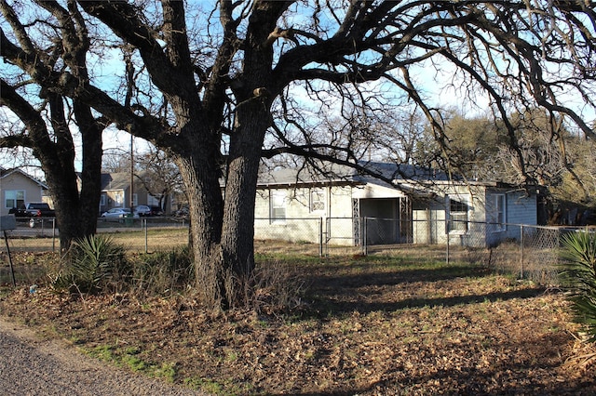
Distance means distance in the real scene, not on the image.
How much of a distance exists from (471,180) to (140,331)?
15.7 meters

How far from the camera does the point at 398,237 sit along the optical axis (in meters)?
22.0

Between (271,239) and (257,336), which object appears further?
(271,239)

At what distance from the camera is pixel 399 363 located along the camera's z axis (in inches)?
215

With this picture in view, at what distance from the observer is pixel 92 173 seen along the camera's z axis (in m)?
11.3

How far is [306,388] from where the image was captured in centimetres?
489

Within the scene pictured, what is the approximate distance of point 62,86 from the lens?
288 inches

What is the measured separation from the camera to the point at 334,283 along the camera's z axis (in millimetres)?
10922

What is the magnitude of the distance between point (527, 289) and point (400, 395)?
272 inches

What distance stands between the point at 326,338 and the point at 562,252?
344 cm

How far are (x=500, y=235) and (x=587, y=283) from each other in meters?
15.9

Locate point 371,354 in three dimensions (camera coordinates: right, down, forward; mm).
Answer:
(873, 1875, 5844)

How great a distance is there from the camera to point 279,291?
785 cm

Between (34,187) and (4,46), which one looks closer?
(4,46)

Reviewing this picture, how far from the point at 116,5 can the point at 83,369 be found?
18.6 feet

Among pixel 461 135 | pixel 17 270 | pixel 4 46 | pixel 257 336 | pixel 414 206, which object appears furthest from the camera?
pixel 461 135

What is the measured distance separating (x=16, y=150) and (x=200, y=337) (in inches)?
306

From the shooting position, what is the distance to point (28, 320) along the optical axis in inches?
296

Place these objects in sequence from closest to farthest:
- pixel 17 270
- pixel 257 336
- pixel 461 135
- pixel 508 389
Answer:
1. pixel 508 389
2. pixel 257 336
3. pixel 17 270
4. pixel 461 135

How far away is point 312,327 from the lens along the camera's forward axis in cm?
702

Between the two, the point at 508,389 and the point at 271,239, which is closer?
the point at 508,389

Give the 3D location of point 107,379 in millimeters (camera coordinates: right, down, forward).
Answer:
(-1965, 1879, 5047)

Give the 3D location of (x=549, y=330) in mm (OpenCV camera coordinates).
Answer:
(3559, 1875, 6910)
